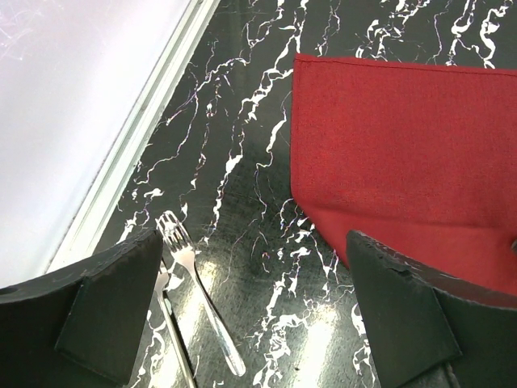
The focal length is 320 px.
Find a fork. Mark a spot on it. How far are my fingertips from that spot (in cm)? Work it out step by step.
Where the fingertips would meet: at (255, 237), depth ≈ 14.9 cm
Fork: at (176, 238), depth ≈ 37.0 cm
Ahead = object depth − fingertip depth = 37.0 − 14.9 = 22.1 cm
Right of the fingertips ≈ -9.6 cm
Down from the fingertips ≈ 2.9 cm
Total distance = √(ahead² + right² + down²) = √(22.1² + (-9.6)² + 2.9²) = 24.3 cm
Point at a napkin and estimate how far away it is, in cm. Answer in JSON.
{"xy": [405, 147], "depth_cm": 39.8}
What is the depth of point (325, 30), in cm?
43.9
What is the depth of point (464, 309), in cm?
6.7
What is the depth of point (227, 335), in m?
0.345
